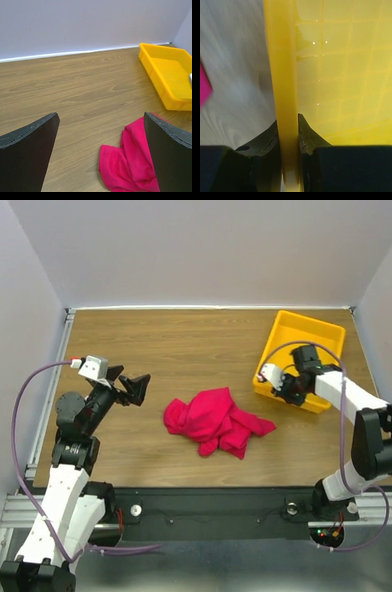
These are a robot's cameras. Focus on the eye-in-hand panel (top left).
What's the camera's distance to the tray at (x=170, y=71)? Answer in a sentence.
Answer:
The camera is 0.695m from the tray at (x=170, y=71).
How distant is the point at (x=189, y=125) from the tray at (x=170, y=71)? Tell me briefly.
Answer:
Roughly 0.291m in a straight line.
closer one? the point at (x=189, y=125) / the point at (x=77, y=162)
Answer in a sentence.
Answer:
The point at (x=77, y=162) is the nearer one.
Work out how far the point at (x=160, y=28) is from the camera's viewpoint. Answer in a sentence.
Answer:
I'd say 0.801m.
